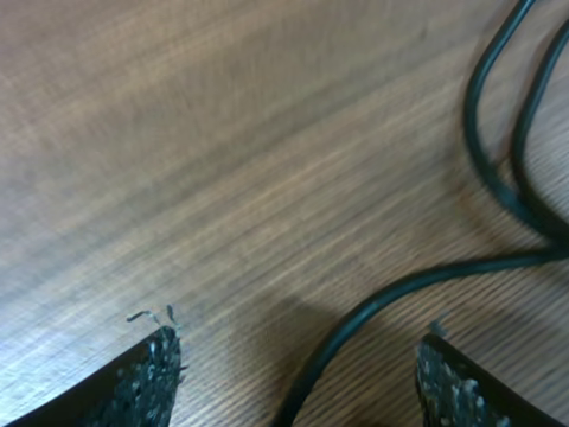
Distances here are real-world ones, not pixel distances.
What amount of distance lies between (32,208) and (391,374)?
141 millimetres

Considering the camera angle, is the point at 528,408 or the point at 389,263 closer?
the point at 528,408

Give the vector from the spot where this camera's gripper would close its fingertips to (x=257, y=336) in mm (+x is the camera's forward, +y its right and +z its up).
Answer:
(33, -13, -7)

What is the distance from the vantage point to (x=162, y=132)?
15.3 cm

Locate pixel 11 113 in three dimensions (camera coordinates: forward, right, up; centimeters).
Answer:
(16.0, -11.0, 4.0)

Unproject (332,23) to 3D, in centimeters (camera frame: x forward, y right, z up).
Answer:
(16.6, 2.1, 8.3)

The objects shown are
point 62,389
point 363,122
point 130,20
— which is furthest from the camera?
point 130,20

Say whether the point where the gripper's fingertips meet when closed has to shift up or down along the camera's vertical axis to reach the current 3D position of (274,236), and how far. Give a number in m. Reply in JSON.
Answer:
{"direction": "up", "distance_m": 0.026}

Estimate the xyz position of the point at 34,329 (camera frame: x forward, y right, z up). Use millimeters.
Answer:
(133, -84, -39)

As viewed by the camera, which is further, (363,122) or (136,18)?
(136,18)

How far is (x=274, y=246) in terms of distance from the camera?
0.137 metres

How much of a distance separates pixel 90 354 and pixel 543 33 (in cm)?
21.7

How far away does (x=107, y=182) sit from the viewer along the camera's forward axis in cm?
14.8

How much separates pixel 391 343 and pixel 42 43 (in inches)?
7.36

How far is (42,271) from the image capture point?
0.139 metres

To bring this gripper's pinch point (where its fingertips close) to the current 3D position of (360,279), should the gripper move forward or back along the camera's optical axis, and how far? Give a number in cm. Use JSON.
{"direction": "forward", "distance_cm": 3.7}

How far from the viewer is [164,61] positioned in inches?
6.45

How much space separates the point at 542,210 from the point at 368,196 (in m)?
0.064

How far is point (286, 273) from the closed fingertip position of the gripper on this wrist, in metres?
0.041

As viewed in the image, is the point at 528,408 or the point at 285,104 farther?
the point at 285,104

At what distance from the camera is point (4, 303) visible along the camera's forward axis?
13.6 centimetres

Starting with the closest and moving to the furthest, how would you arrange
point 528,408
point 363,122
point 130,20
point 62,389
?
1. point 528,408
2. point 62,389
3. point 363,122
4. point 130,20

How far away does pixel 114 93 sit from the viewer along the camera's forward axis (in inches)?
6.30

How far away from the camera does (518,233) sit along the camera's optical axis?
13.4 centimetres

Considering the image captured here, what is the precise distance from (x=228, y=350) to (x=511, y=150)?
12.8 cm

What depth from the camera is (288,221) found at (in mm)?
140

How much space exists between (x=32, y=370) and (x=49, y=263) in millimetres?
35
